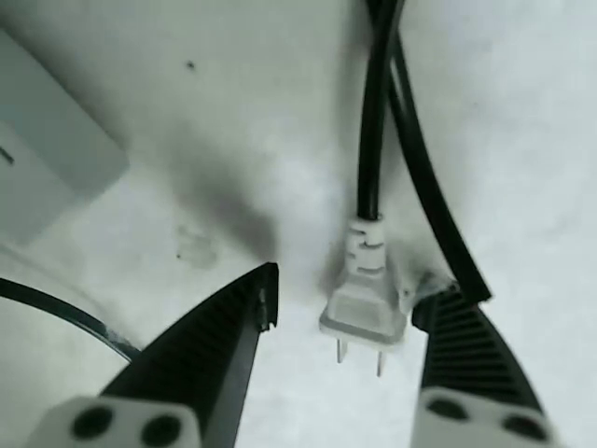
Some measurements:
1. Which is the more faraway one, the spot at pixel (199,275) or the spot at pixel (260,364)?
the spot at pixel (260,364)
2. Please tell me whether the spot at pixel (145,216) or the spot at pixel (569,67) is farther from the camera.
the spot at pixel (145,216)
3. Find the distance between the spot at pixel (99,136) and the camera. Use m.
0.097 m
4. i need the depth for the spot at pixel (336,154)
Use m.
0.101 m
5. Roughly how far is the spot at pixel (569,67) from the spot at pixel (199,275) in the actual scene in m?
0.107 m
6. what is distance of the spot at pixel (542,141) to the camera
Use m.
0.093 m
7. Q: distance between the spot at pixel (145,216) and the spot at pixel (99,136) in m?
0.028 m
